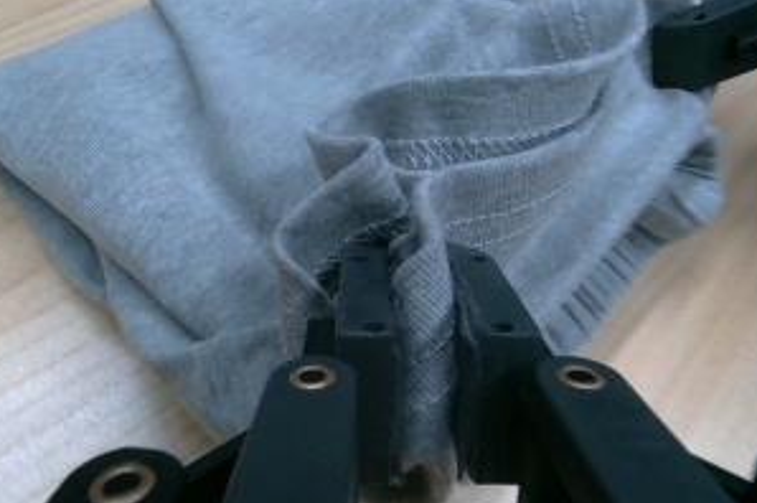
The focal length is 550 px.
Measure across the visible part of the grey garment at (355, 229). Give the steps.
Physical size: about 19.7 cm
Endpoints: (36, 229), (692, 229)
Size in pixels = 692 - 36 = 656 px
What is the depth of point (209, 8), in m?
0.187
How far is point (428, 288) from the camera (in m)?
0.089
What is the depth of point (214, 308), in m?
0.120
